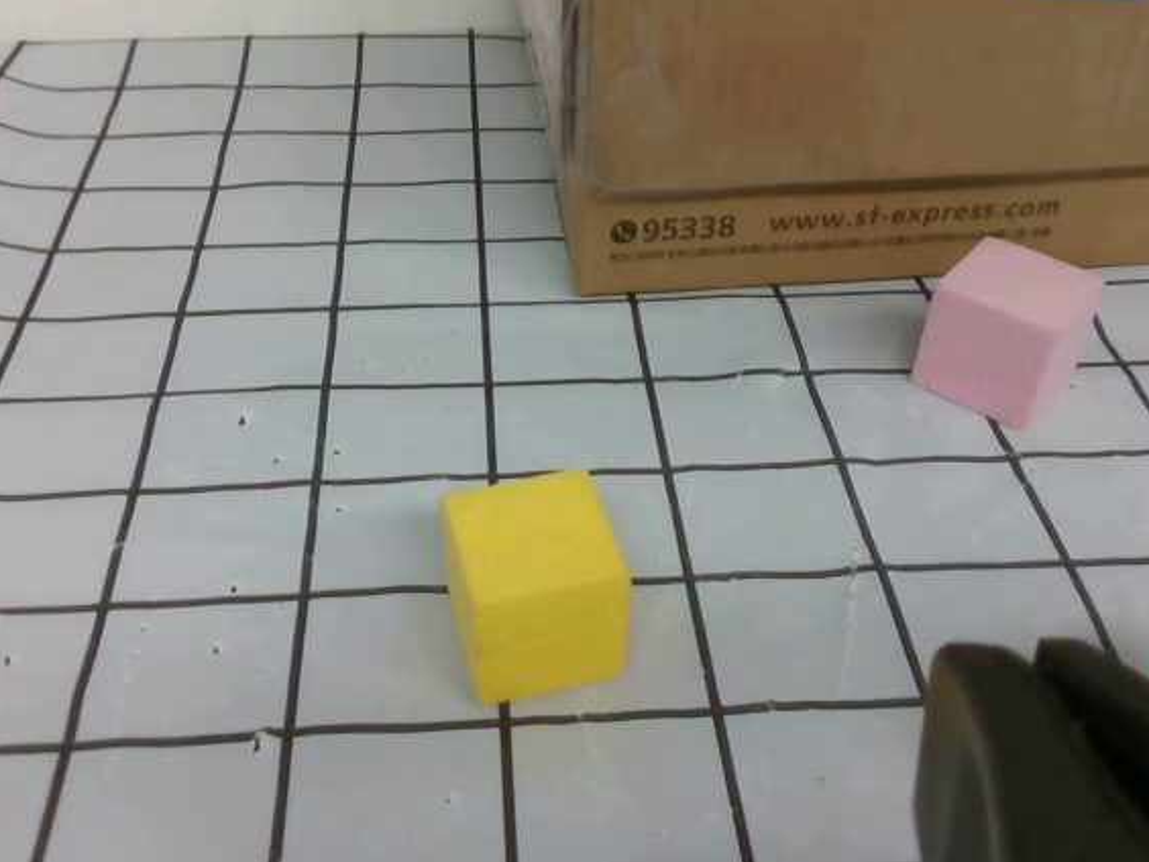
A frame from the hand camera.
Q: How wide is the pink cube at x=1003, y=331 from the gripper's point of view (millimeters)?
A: 47
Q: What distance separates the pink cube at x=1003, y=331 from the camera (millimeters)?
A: 342
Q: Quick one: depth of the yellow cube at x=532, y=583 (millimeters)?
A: 258
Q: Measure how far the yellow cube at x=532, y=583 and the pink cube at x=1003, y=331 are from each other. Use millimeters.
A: 165
